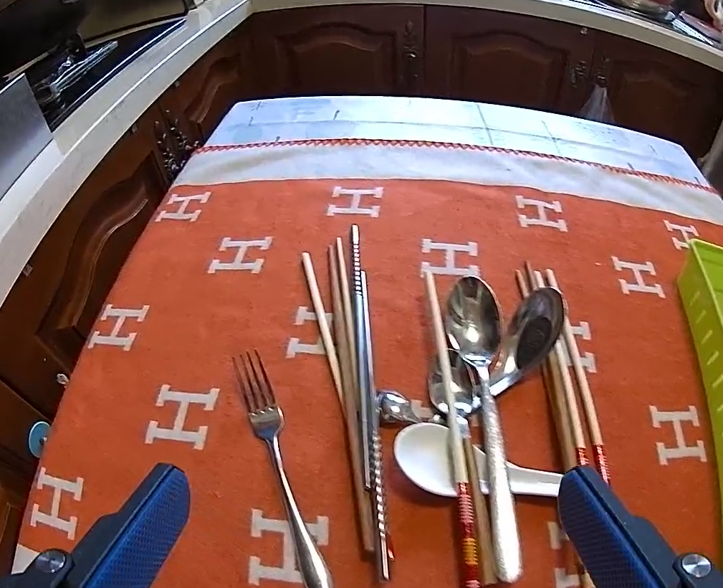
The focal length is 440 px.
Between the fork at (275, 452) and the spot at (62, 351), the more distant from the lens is the spot at (62, 351).
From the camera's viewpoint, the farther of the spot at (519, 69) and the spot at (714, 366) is the spot at (519, 69).
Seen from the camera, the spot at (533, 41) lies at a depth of 755 millimetres.
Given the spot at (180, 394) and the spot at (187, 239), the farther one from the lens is the spot at (187, 239).
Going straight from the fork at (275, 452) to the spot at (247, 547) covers 60 millimetres.
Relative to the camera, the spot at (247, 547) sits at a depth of 213 millimetres.
